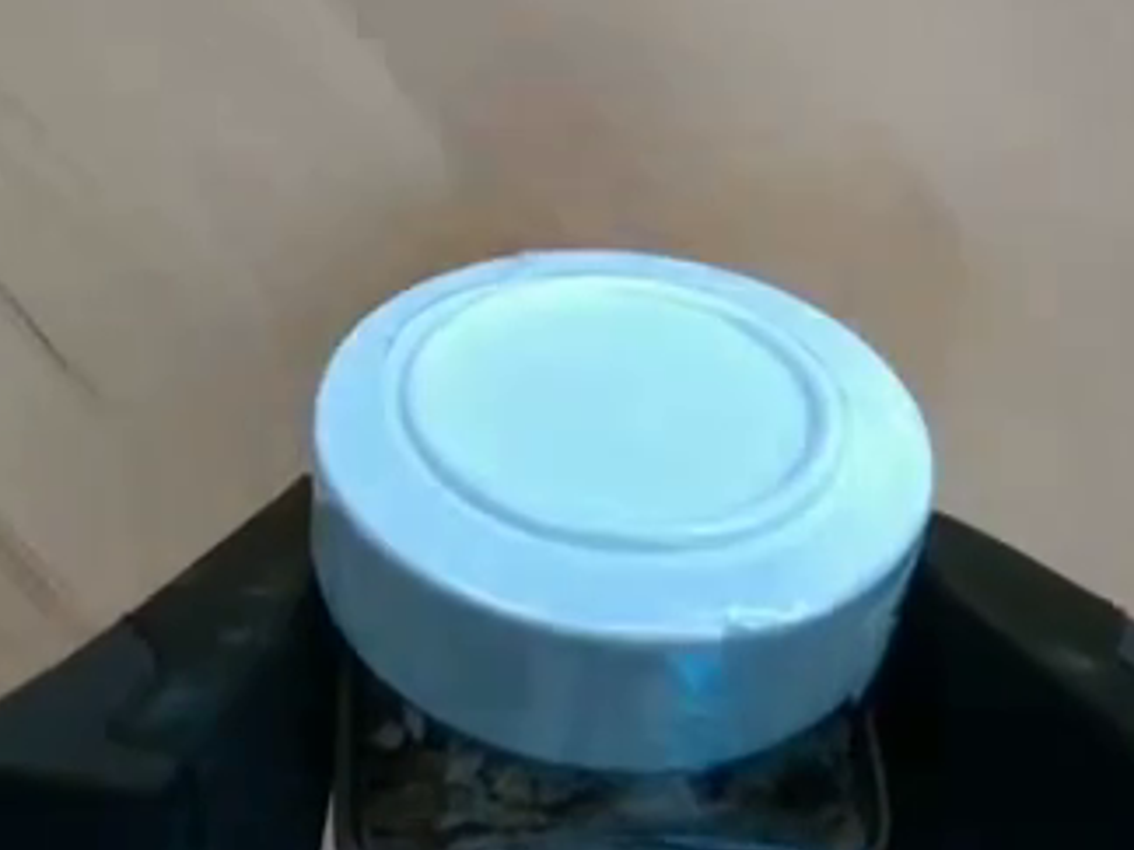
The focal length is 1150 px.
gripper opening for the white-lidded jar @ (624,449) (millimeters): 42
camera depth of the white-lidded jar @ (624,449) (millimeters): 81
